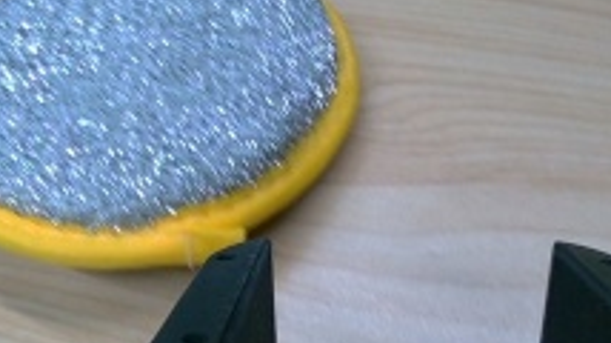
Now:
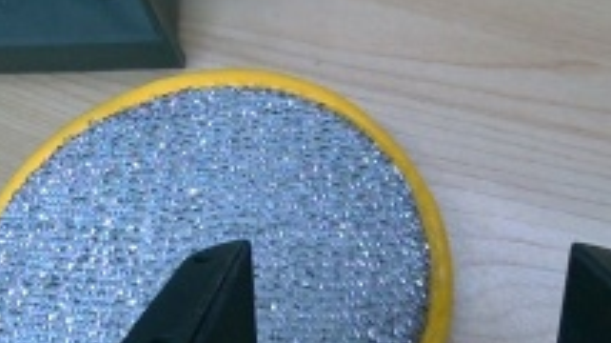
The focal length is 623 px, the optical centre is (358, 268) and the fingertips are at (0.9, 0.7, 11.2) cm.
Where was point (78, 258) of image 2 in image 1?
[33, 49]
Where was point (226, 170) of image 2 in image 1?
out of view
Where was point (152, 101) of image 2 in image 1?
out of view
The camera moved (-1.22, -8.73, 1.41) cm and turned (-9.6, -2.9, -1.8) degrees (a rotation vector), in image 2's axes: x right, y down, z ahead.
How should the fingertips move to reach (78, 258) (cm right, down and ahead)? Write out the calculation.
Match in image 1: (33, 49)
Lens distortion: small
Without the rotation = (33, 49) rotated by (9.6, 2.9, 1.8) degrees = (58, -80)
Parallax in y = -80 − 258 = -338 px
Pixels from centre = -80 − 268 = -348 px
Depth = (focal length × move down − pixels from centre × move ahead) / parallax = (623 × (-8.73) − (-348) × 1.41) / (-338) = (-5438.79 − (-490.68)) / (-338) = -4948.11 / (-338) = 14.6 cm
Right of the camera = (x − centre x) × depth / focal length = (78 − 358) × 14.6 / 623 = -6.6 cm
Down from the camera = (y − centre y) × depth / focal length = (258 − 268) × 14.6 / 623 = -0.2 cm
From the fingertips = (right, down, depth) − fingertips = (-6.6, -0.2, 14.6) − (0.9, 0.7, 11.2) = (-7.5, -0.9, 3.4) cm
Is that point where the fingertips would close? no
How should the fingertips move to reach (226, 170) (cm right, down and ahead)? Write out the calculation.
Match in image 1: out of view, so can't triangulate
Depth by eye ≈ 15.1 cm
Right of the camera = (x − centre x) × depth / focal length = (226 − 358) × 15.1 / 623 = -3.2 cm
Down from the camera = (y − centre y) × depth / focal length = (170 − 268) × 15.1 / 623 = -2.4 cm
From the fingertips = (right, down, depth) − fingertips = (-3.2, -2.4, 15.1) − (0.9, 0.7, 11.2) = (-4.1, -3.1, 3.9) cm
Is that point where the fingertips would close? no
